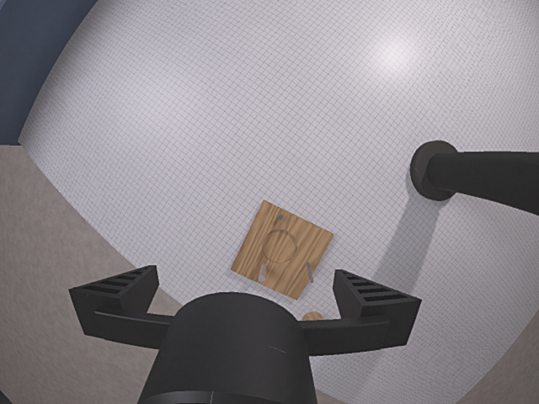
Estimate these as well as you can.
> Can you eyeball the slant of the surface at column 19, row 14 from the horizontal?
90°
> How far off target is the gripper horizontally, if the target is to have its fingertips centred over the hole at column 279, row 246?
1.9 inches
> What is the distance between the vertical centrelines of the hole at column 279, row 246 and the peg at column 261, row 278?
1.5 inches
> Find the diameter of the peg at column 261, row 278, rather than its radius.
0.3 inches
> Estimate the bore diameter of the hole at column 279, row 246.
2.0 inches
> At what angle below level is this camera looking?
82°
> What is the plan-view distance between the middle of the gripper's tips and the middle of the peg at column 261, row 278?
3.0 inches
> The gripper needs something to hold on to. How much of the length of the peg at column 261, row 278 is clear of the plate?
1.7 inches
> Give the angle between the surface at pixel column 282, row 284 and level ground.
0°
